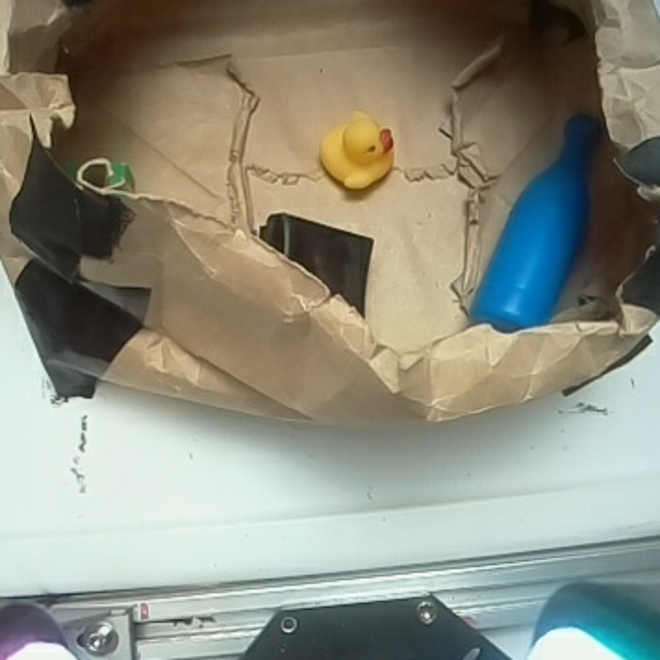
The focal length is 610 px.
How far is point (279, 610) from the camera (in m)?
0.275
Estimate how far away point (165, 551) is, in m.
0.280
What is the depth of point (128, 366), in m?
0.240
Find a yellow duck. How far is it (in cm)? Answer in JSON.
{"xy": [358, 147], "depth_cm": 26.6}
